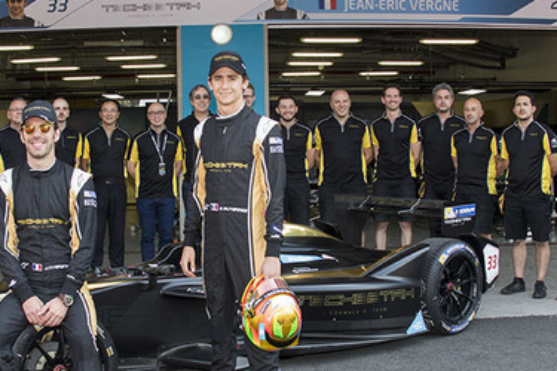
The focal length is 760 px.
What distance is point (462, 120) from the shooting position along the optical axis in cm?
743

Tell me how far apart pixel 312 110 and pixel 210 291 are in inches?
236

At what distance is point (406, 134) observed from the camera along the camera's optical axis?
25.4 ft

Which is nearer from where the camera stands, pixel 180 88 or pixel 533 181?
pixel 533 181

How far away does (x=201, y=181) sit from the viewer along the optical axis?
12.4 ft

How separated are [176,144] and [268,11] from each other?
250 centimetres

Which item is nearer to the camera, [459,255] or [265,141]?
[265,141]

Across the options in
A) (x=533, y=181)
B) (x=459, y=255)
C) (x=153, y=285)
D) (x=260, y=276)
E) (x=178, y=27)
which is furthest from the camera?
(x=178, y=27)

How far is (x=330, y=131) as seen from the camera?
7928mm

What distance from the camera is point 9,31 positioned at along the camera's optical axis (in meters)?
9.58

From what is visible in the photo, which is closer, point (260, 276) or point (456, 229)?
point (260, 276)

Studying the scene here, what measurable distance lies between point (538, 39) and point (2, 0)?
7178 mm

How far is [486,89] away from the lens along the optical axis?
10468mm

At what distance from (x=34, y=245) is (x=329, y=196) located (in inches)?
194

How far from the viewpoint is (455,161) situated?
24.0 ft

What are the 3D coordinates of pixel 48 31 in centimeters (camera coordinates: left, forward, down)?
(301, 960, -201)

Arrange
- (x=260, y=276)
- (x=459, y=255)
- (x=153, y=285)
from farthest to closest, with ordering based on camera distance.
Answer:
1. (x=459, y=255)
2. (x=153, y=285)
3. (x=260, y=276)

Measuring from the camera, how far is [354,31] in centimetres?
995

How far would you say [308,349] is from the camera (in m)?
4.73

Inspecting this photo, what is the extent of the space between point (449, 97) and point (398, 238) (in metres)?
3.72

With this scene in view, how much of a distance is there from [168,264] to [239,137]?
1426mm

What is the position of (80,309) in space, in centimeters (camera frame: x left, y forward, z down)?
(88, 336, 55)

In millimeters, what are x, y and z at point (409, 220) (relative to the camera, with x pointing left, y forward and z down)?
(-1153, 6893, 299)
